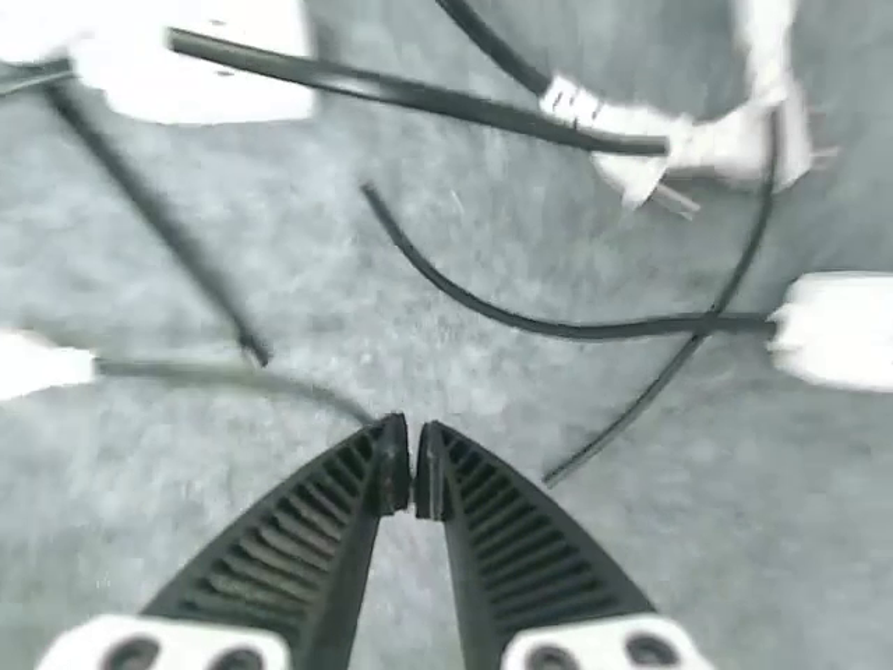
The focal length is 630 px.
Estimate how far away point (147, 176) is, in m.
0.18
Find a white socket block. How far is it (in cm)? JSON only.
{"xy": [837, 330], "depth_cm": 17.0}
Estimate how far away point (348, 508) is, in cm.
10.1
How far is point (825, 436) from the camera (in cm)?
20.1
